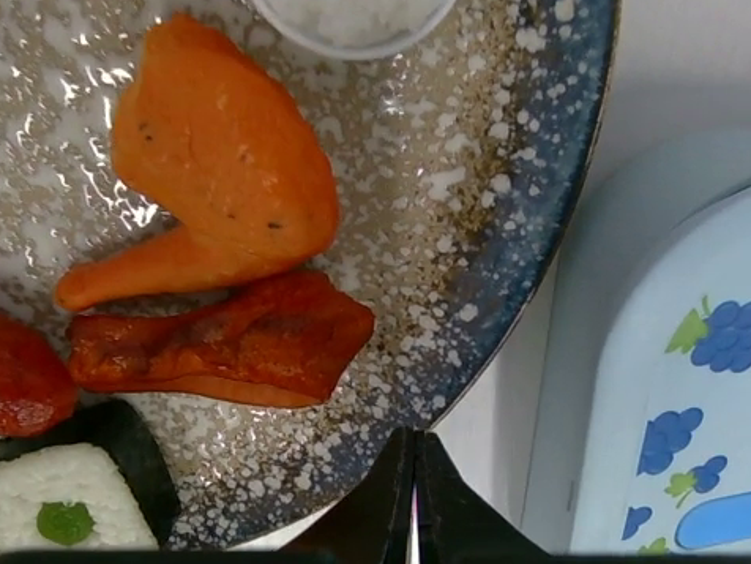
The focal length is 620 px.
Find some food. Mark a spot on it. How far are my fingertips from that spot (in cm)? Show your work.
Where the fingertips would meet: pixel (418, 447), depth ≈ 14.9 cm
Food: pixel (272, 346), depth ≈ 12.9 cm
Forward = object depth - fingertip depth = 12.9 - 14.9 = -2.0 cm
Right of the fingertips ≈ -3.0 cm
Down from the fingertips ≈ -2.4 cm
Distance = sqrt(forward^2 + right^2 + down^2) = sqrt((-2.0)^2 + (-3.0)^2 + (-2.4)^2) = 4.3 cm
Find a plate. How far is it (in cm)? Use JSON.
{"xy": [458, 141], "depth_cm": 14.1}
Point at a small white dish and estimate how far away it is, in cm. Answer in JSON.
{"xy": [314, 41], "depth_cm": 10.6}
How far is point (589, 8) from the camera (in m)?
0.121
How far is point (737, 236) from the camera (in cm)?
12.1
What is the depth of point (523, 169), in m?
0.142
